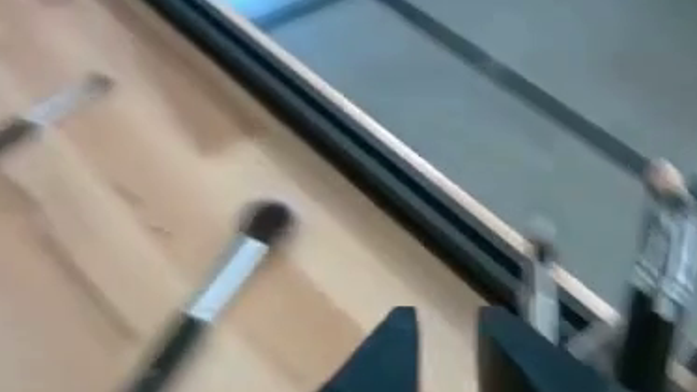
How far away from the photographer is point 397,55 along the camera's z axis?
5.774 feet

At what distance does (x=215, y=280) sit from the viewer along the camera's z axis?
275 millimetres

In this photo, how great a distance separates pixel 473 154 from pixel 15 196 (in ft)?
4.274

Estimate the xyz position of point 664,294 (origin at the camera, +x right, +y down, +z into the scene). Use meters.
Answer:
(0.093, 0.029, 0.169)

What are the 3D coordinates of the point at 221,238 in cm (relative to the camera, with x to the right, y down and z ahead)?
(-6.0, 2.0, 29.4)

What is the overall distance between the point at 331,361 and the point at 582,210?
1281mm

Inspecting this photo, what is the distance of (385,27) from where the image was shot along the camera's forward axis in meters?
1.844

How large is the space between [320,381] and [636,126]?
1587 millimetres

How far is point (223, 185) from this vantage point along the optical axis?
316 mm

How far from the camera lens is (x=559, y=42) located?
71.95 inches

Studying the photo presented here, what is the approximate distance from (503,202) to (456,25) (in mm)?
698

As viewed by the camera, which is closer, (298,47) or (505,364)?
(505,364)

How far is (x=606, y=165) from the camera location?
4.928ft

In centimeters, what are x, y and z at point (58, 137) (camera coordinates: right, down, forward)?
(-15.0, -3.0, 33.3)

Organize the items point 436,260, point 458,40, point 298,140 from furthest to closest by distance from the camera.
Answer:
1. point 458,40
2. point 298,140
3. point 436,260

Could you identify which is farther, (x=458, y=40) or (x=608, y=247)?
(x=458, y=40)

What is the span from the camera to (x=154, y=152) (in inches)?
12.94

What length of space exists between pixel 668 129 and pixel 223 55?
1.549 metres

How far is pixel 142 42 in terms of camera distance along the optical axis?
38.9cm

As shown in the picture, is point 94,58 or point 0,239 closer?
point 0,239

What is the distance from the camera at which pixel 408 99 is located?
5.373 feet

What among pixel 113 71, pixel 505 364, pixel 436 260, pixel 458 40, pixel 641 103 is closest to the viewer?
pixel 505 364

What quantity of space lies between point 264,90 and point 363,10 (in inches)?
64.21
